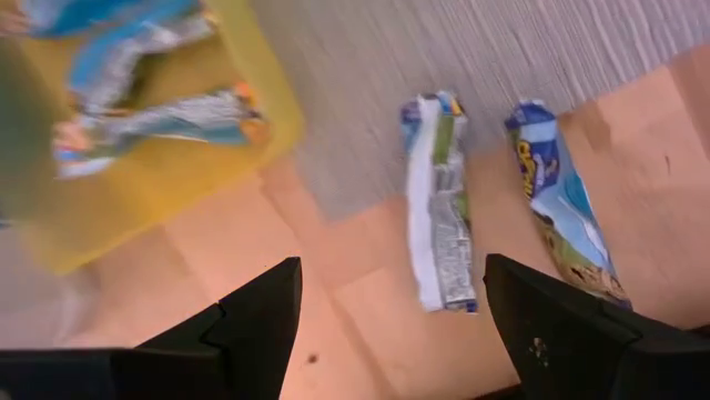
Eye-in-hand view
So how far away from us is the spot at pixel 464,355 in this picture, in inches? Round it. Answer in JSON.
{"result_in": 10}
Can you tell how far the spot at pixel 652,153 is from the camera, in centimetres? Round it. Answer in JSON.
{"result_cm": 20}
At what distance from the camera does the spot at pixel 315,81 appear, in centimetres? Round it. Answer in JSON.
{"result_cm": 22}
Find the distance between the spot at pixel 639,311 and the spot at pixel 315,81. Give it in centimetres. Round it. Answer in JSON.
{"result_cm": 24}
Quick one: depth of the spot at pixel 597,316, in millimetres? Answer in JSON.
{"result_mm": 67}
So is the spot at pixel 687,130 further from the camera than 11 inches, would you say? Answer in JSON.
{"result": false}
